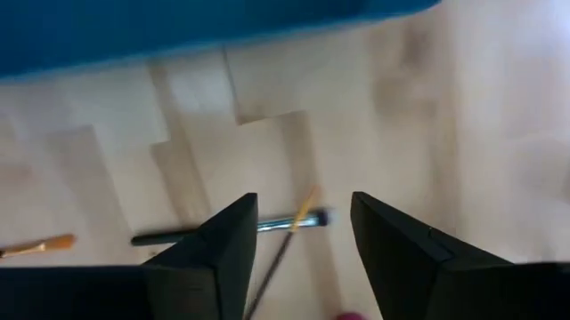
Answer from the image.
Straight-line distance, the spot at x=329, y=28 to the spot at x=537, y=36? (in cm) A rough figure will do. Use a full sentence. The direct distance between the spot at x=329, y=28 and the spot at x=537, y=36 works out to 14 cm.
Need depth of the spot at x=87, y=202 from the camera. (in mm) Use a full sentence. The range from the camera to the spot at x=87, y=202 is 187 mm.
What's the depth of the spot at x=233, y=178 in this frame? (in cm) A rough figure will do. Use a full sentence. From where the picture was taken, the spot at x=233, y=178 is about 19 cm away.
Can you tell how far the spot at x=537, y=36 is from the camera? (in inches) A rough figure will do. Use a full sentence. The estimated depth of the spot at x=537, y=36 from the camera is 7 in.
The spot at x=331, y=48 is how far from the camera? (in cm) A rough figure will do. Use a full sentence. Along the camera's viewing axis, the spot at x=331, y=48 is 18 cm out.
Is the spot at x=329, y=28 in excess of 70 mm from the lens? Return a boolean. True
